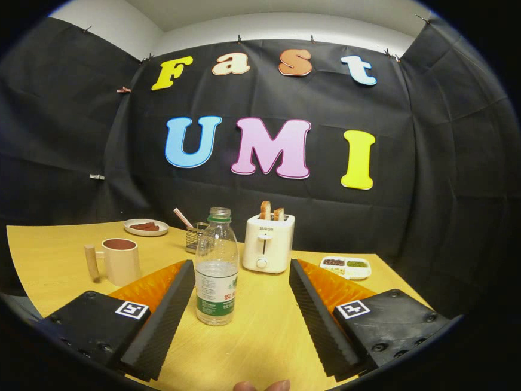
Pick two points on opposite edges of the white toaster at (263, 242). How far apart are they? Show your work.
True size: about 12.5 cm
Edges: (244, 240), (292, 245)
Size in the image = sqrt((292 - 244)^2 + (245 - 240)^2) = 48 px
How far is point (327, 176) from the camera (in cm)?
78.8
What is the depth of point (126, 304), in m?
0.06
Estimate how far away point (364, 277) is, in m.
0.38
